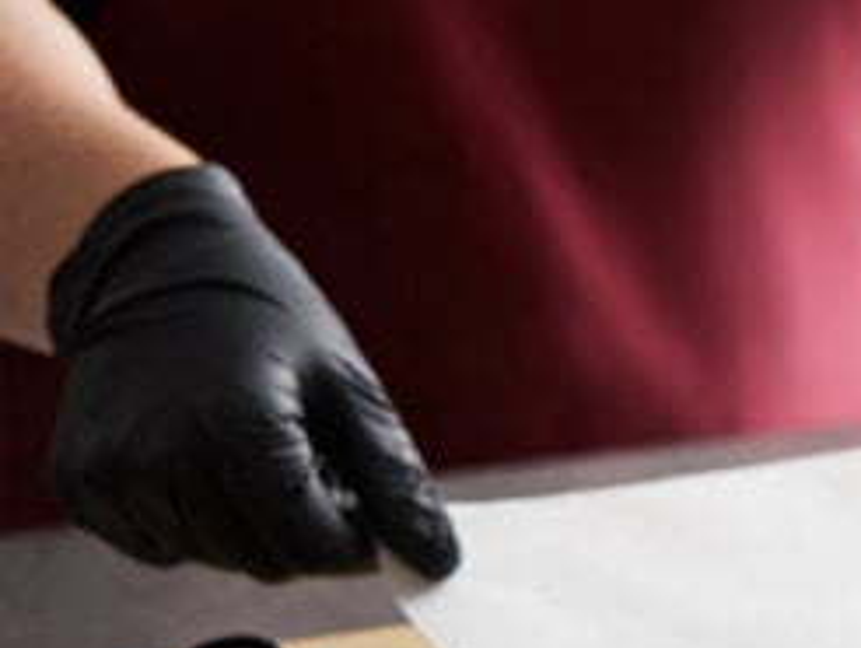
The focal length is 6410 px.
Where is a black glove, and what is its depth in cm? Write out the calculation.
Location: (225, 397)
Opposite edges: (89, 225), (428, 576)
Span in the image = sqrt((428 - 89)**2 + (576 - 225)**2) = 488 px
Physical span ~ 15.2 cm
Depth = focal length * physical span / span in the image = 6410 * 15.2 / 488 = 199.7 cm
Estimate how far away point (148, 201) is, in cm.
206.4
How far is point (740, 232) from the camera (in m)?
2.526
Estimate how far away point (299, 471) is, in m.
1.968
